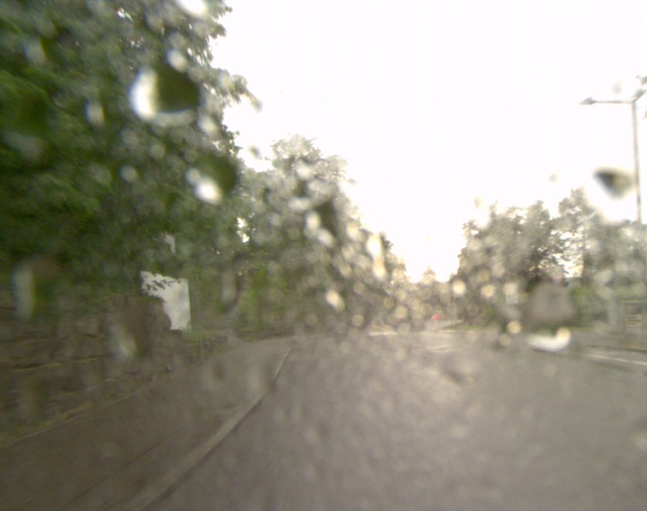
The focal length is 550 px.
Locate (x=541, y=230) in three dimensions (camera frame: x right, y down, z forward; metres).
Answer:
(27.89, -3.24, 66.13)

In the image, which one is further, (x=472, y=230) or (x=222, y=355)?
(x=472, y=230)

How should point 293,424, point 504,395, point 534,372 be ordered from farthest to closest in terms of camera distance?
point 534,372, point 504,395, point 293,424

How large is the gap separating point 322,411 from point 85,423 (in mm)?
3480

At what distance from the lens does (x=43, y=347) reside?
924cm

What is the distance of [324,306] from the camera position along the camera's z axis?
214ft

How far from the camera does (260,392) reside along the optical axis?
35.6 feet

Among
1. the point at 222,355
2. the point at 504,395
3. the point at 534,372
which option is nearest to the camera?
the point at 504,395

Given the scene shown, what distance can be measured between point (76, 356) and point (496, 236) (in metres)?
62.9

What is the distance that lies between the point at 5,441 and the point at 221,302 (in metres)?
47.4

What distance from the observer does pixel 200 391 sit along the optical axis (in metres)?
11.3

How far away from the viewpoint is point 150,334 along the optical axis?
44.4ft

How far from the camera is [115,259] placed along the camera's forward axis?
1420 cm

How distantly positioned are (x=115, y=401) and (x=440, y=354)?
10.2 m

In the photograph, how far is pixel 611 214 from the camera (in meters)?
64.7

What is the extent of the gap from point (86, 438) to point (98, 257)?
240 inches

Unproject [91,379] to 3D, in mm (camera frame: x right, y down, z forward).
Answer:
(-3827, 2159, 9934)

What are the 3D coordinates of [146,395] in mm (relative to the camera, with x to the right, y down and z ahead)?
(-3336, 2766, 11178)

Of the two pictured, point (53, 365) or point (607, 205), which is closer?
point (53, 365)

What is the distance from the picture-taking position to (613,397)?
312 inches

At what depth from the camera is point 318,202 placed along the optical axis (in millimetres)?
74705

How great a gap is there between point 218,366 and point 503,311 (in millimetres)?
37245

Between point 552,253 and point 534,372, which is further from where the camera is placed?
point 552,253
